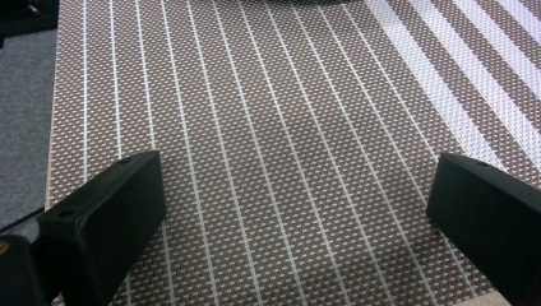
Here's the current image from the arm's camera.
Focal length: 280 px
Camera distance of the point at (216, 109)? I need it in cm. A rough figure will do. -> 11
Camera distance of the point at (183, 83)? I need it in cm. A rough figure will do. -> 12
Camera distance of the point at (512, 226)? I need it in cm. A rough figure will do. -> 6
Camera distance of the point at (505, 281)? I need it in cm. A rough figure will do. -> 6
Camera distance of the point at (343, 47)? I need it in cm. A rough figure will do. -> 13
